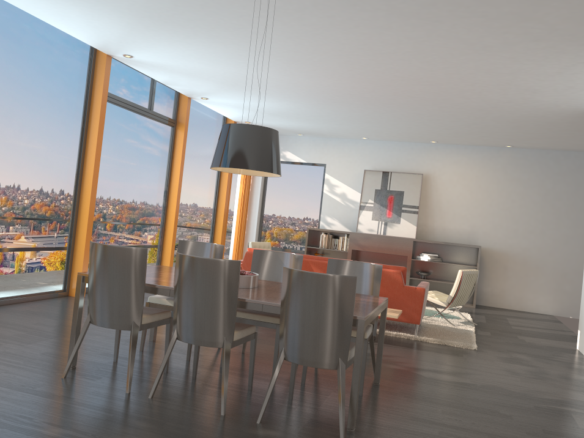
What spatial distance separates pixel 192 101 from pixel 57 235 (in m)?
3.89

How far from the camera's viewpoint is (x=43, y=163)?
6.33 meters

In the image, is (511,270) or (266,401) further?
(511,270)

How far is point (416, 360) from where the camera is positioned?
5.50 metres

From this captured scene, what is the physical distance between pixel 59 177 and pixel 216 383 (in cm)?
387

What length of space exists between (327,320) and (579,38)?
3.61 m

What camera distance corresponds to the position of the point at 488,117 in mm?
8316

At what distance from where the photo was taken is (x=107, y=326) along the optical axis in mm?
3758

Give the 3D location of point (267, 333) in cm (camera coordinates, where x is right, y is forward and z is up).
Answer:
(-27, 598, -126)

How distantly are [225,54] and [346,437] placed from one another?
4.67 meters

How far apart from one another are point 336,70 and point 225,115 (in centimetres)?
424

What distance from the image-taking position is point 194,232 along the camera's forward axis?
10.2 meters

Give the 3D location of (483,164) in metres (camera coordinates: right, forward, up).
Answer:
(3.82, 10.87, 1.09)

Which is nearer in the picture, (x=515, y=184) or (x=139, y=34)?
(x=139, y=34)

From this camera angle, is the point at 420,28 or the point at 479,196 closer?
the point at 420,28

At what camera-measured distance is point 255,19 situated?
5.18 m

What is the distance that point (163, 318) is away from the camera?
13.3 feet

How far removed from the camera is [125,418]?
126 inches

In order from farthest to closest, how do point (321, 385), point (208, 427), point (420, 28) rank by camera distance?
point (420, 28) → point (321, 385) → point (208, 427)

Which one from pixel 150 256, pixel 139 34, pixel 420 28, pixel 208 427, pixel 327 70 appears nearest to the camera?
pixel 208 427

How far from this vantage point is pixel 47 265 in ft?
21.6

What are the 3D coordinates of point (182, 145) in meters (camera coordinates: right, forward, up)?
(-1.83, 9.04, 1.23)

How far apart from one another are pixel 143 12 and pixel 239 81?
2441 mm
